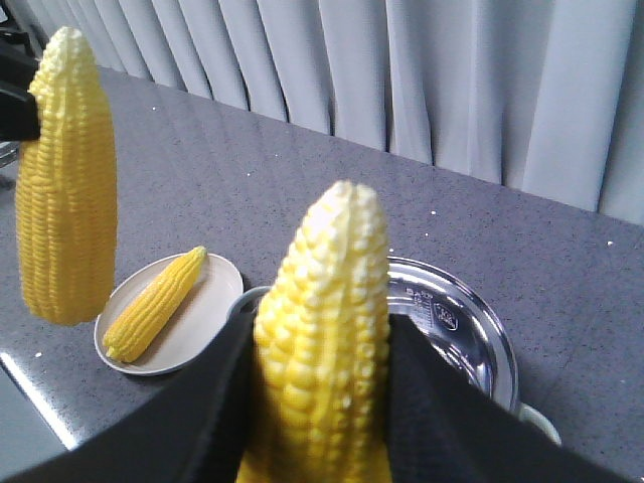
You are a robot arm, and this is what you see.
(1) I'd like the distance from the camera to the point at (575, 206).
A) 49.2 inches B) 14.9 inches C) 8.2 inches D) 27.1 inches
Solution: D)
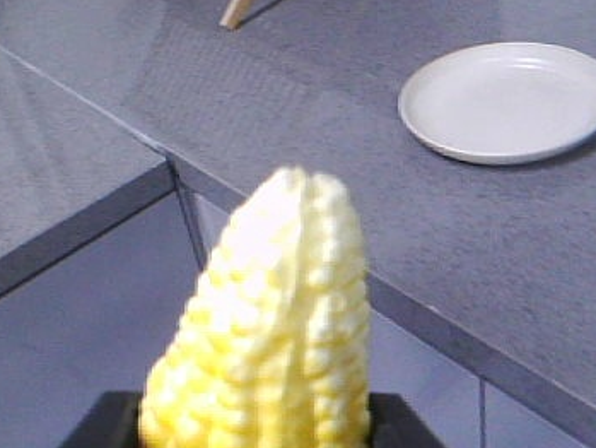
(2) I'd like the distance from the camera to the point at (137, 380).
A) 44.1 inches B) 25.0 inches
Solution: A)
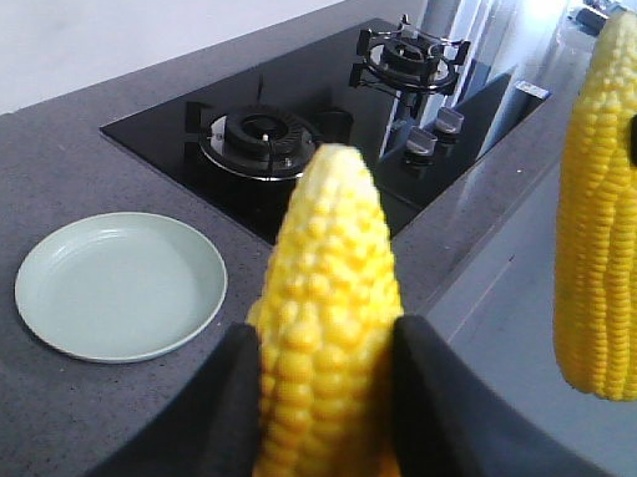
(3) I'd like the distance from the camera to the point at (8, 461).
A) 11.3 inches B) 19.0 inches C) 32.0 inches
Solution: B)
